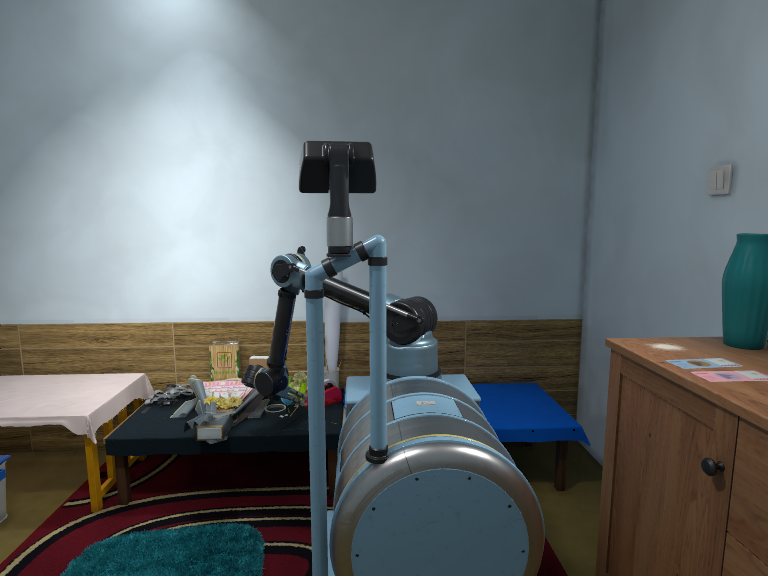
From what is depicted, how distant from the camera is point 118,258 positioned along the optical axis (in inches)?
88.72

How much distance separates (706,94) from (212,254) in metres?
2.02

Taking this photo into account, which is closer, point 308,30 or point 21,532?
point 21,532

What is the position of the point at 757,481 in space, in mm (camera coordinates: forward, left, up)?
(851, -656, -340)

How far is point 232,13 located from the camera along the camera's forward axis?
2124 mm

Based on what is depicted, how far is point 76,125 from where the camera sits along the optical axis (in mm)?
2159

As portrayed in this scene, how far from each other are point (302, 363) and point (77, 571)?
3.752ft

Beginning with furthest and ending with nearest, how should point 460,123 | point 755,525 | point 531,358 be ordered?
point 531,358 > point 460,123 > point 755,525

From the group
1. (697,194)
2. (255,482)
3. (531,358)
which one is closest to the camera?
(697,194)

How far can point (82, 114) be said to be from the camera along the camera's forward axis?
215.3 cm

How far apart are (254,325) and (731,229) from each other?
190.9 centimetres

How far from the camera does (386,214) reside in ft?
7.50

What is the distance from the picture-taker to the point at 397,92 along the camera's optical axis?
7.246 feet

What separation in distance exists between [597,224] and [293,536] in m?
1.84

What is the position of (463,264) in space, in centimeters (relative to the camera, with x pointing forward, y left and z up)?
(234.1, -38.4, 11.4)

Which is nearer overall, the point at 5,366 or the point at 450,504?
the point at 450,504

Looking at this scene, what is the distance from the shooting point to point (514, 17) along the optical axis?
7.174ft

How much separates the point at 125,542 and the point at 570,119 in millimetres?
2480

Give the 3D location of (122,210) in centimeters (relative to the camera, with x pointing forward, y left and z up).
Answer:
(222.3, 120.0, 35.6)

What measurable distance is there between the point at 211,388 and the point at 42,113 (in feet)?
4.69

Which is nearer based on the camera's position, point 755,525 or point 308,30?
point 755,525

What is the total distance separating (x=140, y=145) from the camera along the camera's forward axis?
2.19 metres

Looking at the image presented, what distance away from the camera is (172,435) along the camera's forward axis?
187.2cm
